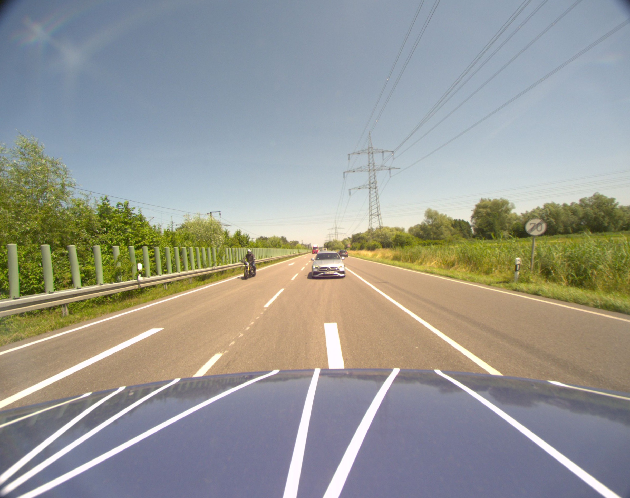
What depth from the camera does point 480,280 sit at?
33.3ft

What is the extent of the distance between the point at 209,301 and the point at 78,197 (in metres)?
6.58

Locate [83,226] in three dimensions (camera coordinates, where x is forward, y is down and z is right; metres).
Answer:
(9.67, -0.90, -9.41)

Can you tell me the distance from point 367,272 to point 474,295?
8610 millimetres

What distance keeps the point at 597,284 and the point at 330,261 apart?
10397 mm

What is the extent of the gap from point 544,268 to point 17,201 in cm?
1990

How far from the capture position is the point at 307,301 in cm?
759

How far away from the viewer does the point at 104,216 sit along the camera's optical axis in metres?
10.6

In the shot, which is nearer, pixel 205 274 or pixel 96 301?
pixel 96 301

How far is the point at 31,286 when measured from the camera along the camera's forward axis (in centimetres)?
693

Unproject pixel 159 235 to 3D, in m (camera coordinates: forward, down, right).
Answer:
(12.93, -0.71, -8.48)

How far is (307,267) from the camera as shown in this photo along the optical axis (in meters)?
22.2

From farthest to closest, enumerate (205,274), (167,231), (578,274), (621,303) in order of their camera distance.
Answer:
(167,231), (205,274), (578,274), (621,303)

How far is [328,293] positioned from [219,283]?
696cm

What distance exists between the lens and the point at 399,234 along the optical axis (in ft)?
154

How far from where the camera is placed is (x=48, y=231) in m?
8.76

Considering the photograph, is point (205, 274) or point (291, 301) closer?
point (291, 301)

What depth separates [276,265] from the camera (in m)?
26.2

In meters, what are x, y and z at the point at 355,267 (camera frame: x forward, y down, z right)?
(20.57, 1.60, 3.58)

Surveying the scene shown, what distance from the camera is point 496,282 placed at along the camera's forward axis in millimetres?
9482

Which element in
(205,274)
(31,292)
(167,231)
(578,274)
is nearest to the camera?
(31,292)

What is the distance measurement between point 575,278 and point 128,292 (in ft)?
53.6

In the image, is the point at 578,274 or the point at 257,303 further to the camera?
the point at 578,274
